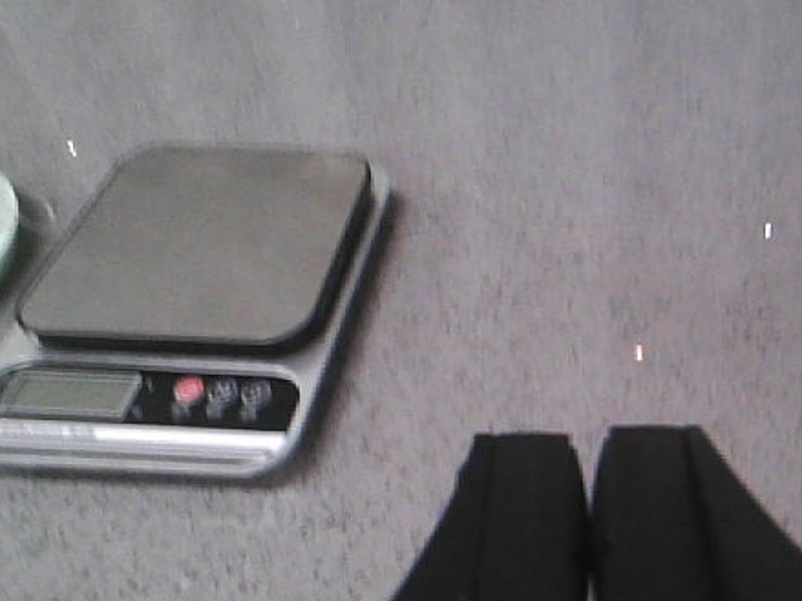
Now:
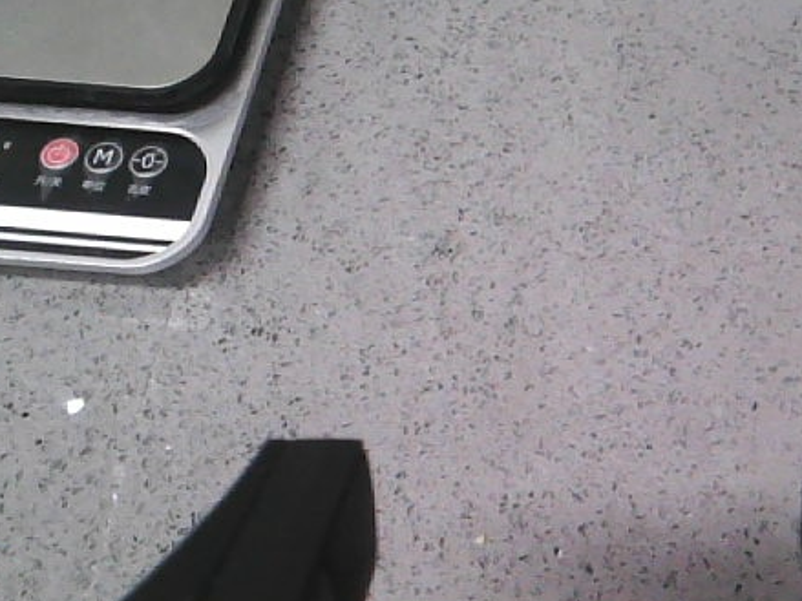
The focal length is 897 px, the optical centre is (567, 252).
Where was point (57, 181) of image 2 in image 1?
[187, 410]
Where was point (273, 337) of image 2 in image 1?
[342, 525]
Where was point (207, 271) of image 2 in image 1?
[293, 478]
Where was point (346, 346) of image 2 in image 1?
[400, 530]
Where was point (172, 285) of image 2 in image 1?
[265, 489]
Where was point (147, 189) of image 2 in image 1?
[254, 413]
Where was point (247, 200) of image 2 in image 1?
[325, 423]
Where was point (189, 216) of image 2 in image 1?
[285, 432]
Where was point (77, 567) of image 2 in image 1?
out of view
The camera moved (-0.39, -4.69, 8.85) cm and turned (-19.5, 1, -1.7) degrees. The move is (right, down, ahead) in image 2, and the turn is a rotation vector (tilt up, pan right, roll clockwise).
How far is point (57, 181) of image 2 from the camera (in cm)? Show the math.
Match in image 1: (187, 410)
Lens distortion: small
Corrected for the turn = (187, 410) rotated by (19.5, -1, 1.7) degrees = (168, 90)
Parallax in x = 168 - 57 = 111 px
Pixels from centre = 168 - 567 = -399 px
Depth = (focal length * move right - pixels from centre * move ahead) / parallax = (897 * (-0.39) - (-399) * 8.85) / 111 = (-349.83 - (-3531.15)) / 111 = 3181.32 / 111 = 28.7 cm
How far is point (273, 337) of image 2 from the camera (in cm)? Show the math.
Match in image 1: (342, 525)
Lens distortion: small
Corrected for the turn = (342, 525) rotated by (19.5, -1, 1.7) degrees = (332, 206)
Parallax in y = 206 - 337 = -131 px
Pixels from centre = 206 - 252 = -46 px
Depth = (focal length * move down - pixels from centre * move ahead) / parallax = (897 * (-4.69) - (-46) * 8.85) / (-131) = (-4206.93 - (-407.1)) / (-131) = -3799.83 / (-131) = 29.0 cm
